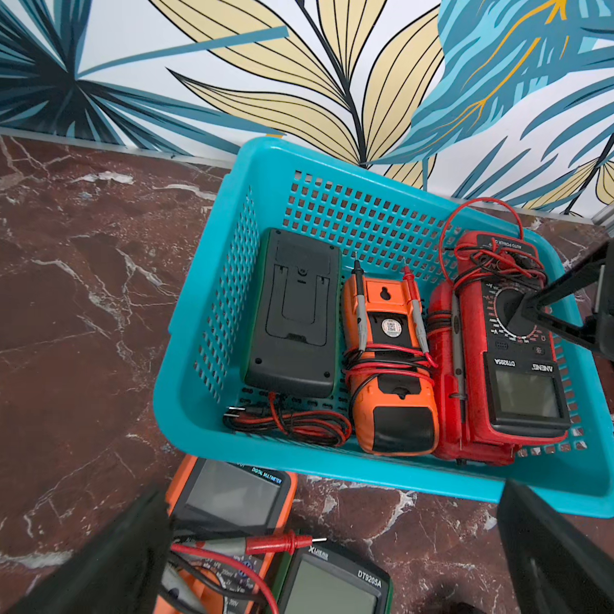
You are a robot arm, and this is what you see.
### In this picture, how far from the camera is the orange multimeter @ column 233, row 495 (m)? Digits only.
0.238

### Sideways, where's the orange multimeter @ column 233, row 495 compared to the fingertips (m)?
left by 0.071

